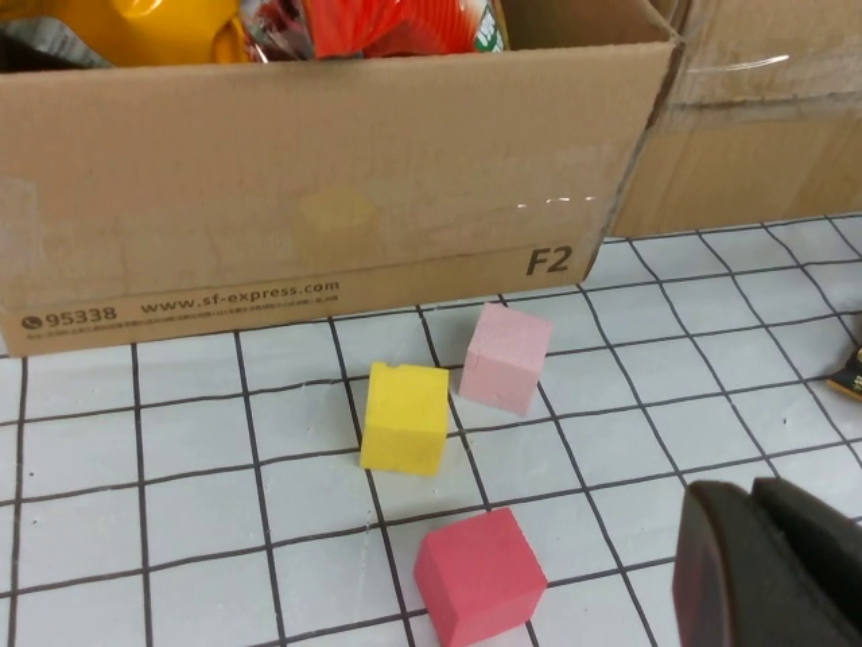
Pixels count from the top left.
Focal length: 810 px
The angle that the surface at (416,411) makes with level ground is 4 degrees.
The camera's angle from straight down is 44 degrees.
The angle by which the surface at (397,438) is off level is 88 degrees.
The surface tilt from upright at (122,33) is 6 degrees.
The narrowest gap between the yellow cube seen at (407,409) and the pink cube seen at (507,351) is 20 mm.
